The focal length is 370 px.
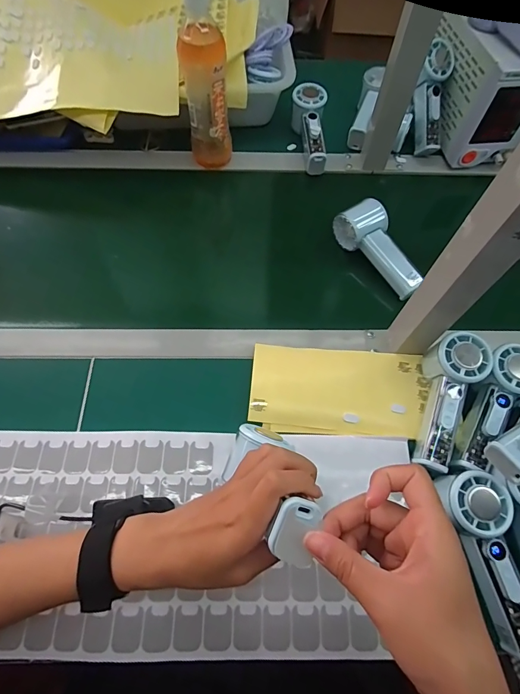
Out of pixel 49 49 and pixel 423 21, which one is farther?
pixel 49 49

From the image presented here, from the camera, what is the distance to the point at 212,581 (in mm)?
260

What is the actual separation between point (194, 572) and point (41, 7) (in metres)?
0.805

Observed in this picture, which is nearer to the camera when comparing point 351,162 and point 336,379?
point 336,379

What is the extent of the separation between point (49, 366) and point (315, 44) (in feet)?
7.994

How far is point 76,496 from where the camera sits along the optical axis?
376 millimetres

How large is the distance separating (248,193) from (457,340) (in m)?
0.883

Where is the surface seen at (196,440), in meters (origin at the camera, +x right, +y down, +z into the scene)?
(-0.069, 0.102, 0.399)

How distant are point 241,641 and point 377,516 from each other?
201 mm

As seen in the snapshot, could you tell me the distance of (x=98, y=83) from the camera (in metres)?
0.527

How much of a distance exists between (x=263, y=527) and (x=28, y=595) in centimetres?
18.3

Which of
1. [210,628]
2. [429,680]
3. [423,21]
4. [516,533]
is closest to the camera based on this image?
[429,680]

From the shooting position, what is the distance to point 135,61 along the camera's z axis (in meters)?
0.558

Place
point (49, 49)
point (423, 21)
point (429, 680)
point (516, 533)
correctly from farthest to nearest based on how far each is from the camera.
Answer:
1. point (49, 49)
2. point (423, 21)
3. point (516, 533)
4. point (429, 680)

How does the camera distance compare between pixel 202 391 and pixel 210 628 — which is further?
pixel 202 391

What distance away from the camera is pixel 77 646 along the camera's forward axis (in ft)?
1.058

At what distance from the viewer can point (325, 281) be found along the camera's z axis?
948 mm

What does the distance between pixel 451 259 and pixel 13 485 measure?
48.5cm

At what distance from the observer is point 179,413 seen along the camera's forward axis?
55.4cm

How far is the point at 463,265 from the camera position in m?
0.315

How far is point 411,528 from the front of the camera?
0.713 feet

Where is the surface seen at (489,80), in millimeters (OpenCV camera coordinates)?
(316, -368, 506)

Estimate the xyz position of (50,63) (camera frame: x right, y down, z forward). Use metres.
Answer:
(-0.309, -0.417, 0.540)
